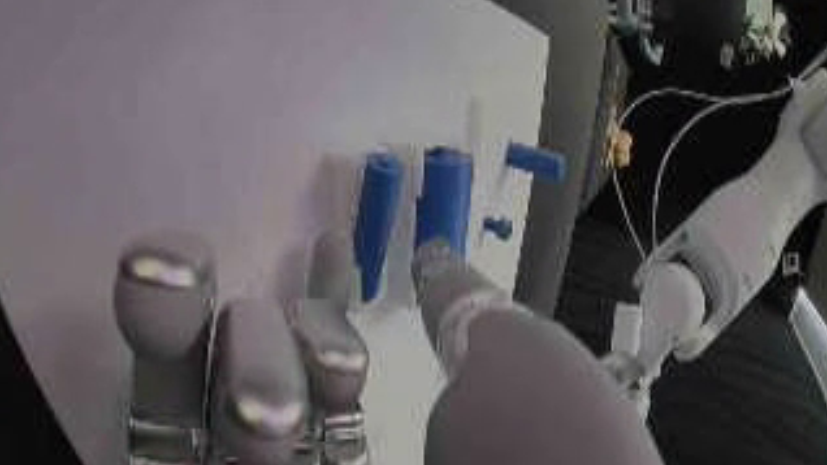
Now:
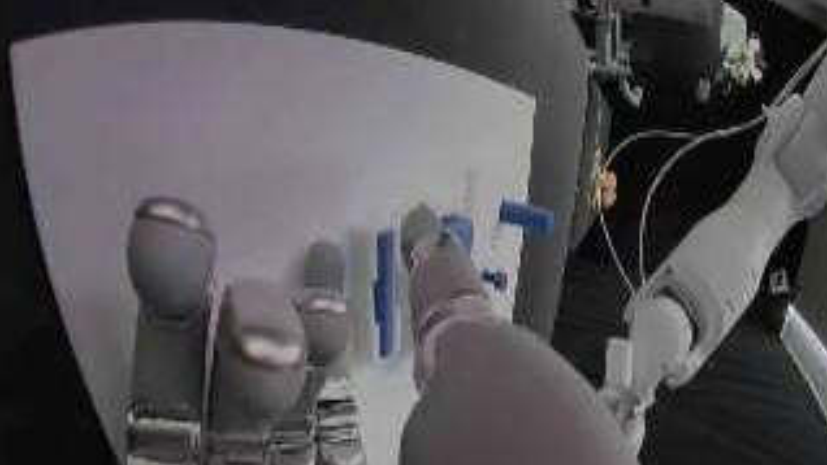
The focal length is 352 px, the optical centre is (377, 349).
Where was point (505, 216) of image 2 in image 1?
[512, 160]
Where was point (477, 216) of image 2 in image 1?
[479, 155]
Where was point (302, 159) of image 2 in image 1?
[280, 75]
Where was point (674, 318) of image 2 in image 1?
[688, 288]
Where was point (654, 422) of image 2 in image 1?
[658, 394]
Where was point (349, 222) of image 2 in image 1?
[336, 148]
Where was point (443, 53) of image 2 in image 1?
out of view
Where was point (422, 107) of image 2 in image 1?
[423, 29]
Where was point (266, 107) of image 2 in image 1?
[236, 16]
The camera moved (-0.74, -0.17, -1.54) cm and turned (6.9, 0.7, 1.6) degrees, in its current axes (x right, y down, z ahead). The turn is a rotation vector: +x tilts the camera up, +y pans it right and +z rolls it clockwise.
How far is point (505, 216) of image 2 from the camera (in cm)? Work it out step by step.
In image 1: (512, 160)
Lens distortion: too large to triangulate
Depth by eye ~ 27.3 cm
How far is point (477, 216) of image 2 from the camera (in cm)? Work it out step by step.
In image 1: (479, 155)
Lens distortion: too large to triangulate
Depth by eye ~ 24.9 cm
